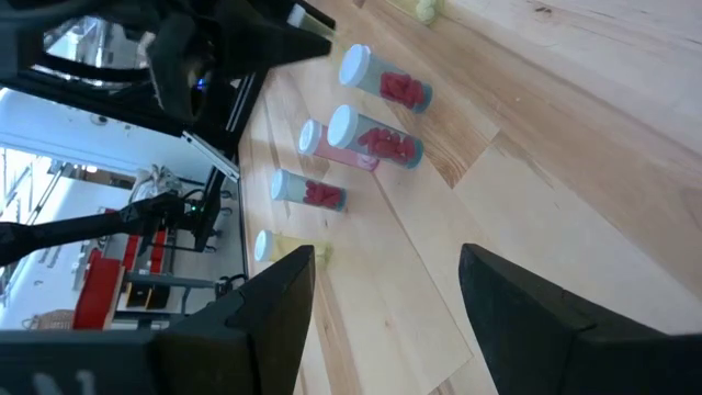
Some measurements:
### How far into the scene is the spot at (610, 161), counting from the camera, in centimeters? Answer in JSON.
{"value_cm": 13.7}

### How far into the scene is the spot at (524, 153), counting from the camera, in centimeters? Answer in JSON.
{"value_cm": 17.0}

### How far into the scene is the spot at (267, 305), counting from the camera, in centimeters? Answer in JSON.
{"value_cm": 6.8}

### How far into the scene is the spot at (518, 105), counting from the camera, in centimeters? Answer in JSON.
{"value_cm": 18.0}

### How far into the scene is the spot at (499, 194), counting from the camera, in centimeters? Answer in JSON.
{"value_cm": 17.8}

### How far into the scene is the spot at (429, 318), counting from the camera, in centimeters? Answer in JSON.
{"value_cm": 20.0}

